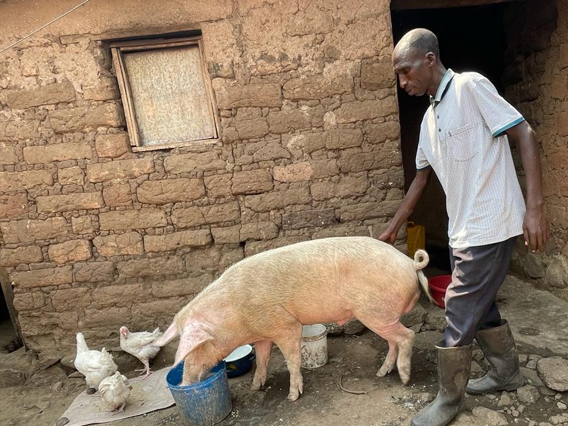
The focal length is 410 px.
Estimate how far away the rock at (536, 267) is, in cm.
504.7
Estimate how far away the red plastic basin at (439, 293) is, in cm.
444.5
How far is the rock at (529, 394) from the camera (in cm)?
294.9
